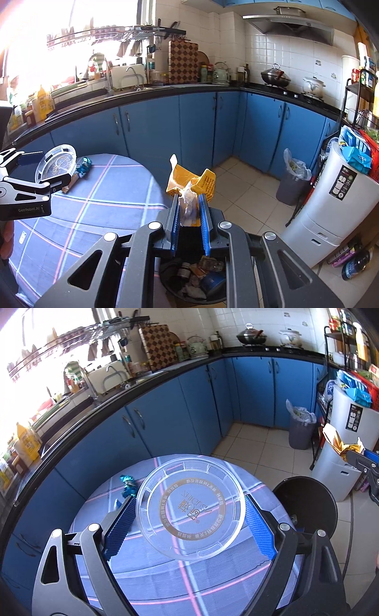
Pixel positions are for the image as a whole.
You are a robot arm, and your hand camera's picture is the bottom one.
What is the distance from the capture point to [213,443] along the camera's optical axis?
1.253m

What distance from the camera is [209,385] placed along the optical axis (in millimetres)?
1013

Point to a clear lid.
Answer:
(190, 507)

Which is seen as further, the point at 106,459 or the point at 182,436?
the point at 182,436

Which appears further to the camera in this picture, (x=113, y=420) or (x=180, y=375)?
(x=180, y=375)

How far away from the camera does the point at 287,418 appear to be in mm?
1149

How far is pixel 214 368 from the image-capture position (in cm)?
99.2

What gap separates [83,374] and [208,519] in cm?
93.7

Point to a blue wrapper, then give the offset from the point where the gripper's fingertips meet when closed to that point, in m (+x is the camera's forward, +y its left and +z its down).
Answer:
(129, 485), offset (0.214, 0.151, 0.029)

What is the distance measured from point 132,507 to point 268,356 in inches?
54.15

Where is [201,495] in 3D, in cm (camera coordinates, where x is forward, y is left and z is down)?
(12.3, -1.1, 3.0)

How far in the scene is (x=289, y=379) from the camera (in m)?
0.887

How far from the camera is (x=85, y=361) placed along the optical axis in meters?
0.645

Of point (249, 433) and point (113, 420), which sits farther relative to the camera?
point (249, 433)

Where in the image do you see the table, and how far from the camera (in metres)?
(165, 580), 0.189 metres

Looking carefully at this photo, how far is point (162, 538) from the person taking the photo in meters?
0.105

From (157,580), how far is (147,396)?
26.42 inches

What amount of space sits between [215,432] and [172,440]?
1.796ft

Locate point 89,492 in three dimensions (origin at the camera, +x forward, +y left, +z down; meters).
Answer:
(0.474, 0.398, 0.125)

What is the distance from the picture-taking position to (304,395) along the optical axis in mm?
882
